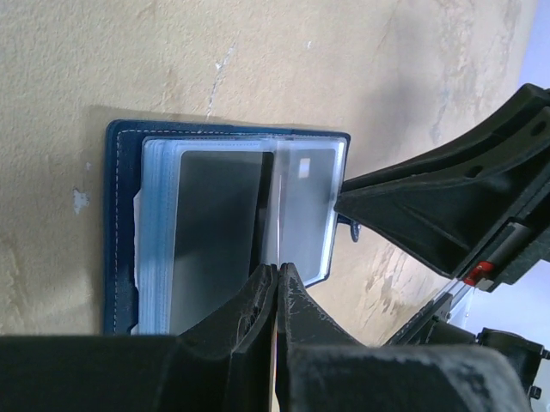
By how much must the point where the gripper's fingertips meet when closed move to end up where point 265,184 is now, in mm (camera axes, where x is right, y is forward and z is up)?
(-6, 39, 37)

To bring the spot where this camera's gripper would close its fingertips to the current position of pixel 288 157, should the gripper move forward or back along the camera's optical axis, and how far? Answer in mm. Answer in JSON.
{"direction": "forward", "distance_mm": 48}

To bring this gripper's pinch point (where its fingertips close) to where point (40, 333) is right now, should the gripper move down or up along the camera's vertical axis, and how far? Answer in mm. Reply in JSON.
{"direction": "down", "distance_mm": 20}

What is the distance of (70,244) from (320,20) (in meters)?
0.17

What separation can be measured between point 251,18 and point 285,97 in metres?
0.04

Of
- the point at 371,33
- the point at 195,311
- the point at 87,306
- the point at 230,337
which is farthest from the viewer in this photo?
the point at 371,33

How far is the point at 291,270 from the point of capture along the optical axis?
0.427ft

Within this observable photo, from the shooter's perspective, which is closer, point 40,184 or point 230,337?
point 230,337

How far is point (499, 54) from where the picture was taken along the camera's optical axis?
47.8 centimetres

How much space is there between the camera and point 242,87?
0.569 ft

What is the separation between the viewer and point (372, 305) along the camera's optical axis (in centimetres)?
36.6

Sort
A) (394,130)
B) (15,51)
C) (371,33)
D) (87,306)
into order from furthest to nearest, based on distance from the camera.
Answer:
(394,130) > (371,33) > (87,306) > (15,51)

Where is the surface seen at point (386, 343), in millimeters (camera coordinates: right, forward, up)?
(132, 427, -163)

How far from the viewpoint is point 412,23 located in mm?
279

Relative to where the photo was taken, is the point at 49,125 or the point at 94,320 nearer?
the point at 49,125

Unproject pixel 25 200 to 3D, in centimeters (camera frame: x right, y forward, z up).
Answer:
(-7.9, 12.1, 0.2)

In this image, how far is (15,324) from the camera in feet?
0.42

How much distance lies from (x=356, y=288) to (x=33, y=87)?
277 mm

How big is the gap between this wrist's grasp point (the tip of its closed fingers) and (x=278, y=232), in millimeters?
57

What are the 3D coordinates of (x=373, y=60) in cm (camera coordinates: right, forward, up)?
(6.8, 24.9, 10.0)

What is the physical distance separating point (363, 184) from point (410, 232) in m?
0.04

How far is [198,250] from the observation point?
0.17m

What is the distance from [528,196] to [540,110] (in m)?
0.05

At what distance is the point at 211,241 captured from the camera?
0.17 meters

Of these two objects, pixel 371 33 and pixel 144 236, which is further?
pixel 371 33

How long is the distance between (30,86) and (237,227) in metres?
0.10

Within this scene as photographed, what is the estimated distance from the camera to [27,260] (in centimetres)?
12.6
